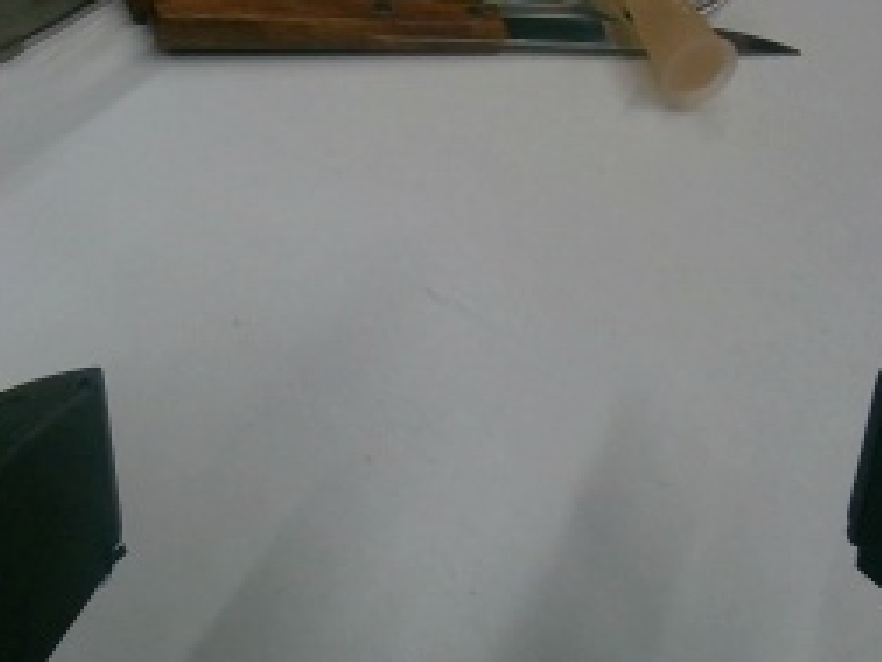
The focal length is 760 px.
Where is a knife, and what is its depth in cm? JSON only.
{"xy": [218, 5], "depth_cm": 20.0}
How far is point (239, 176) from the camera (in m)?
0.180
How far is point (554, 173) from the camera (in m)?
0.197
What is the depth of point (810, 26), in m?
0.266
